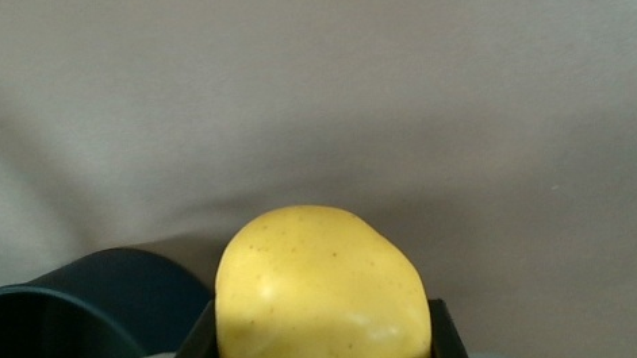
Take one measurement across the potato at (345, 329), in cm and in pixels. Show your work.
Physical size ≈ 5.3 cm
Opposite edges: (217, 329), (430, 329)
Size in pixels = 430 - 217 = 213 px
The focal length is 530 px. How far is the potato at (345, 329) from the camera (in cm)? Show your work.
Depth = focal length · physical size / size in pixels = 530 · 5.3 / 213 = 13.2 cm
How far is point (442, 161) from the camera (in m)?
0.303
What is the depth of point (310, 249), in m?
0.132
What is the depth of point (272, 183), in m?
0.326
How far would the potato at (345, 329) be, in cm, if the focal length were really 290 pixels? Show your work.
Depth = focal length · physical size / size in pixels = 290 · 5.3 / 213 = 7.2 cm
